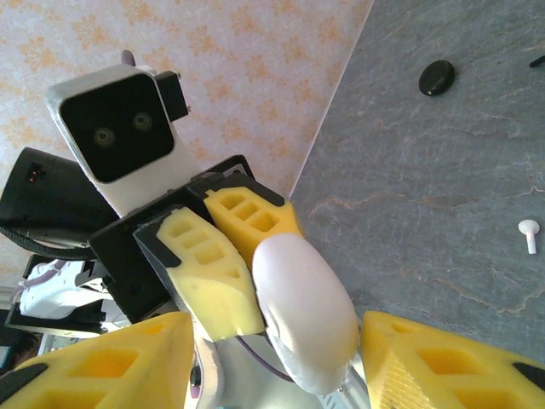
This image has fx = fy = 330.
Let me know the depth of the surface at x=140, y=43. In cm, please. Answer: 62.0 cm
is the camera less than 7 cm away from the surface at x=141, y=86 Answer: no
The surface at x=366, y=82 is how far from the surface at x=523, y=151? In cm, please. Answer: 33.2 cm
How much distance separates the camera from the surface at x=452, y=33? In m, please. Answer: 0.471 m
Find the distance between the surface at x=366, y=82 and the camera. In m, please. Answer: 0.618 m
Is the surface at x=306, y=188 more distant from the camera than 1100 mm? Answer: no
